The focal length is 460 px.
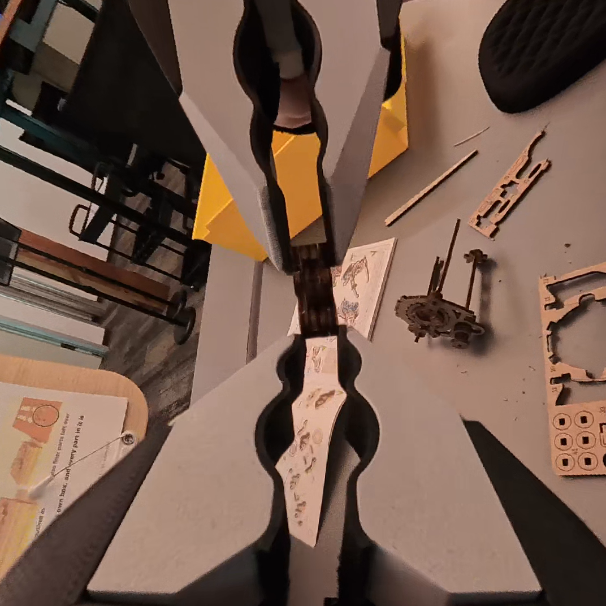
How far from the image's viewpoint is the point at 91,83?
108.1cm

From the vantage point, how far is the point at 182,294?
9.899 feet

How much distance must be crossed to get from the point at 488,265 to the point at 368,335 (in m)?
0.125

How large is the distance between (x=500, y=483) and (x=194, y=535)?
5.3 centimetres

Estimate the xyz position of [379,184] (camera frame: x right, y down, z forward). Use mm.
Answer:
(85, -120, 519)

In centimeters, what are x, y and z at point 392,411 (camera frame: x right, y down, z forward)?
(2.0, 2.4, 9.5)

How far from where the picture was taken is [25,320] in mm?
3964

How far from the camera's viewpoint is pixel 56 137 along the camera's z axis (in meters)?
2.470

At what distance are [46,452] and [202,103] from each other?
399mm

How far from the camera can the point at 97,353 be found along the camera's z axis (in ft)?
13.961

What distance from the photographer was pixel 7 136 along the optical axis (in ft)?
17.047

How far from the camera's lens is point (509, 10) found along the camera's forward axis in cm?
42.9

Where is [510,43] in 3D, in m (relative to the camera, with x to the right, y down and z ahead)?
(0.174, -0.207, 0.412)

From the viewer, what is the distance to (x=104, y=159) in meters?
2.544

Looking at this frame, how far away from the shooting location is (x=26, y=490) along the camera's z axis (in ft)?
1.321
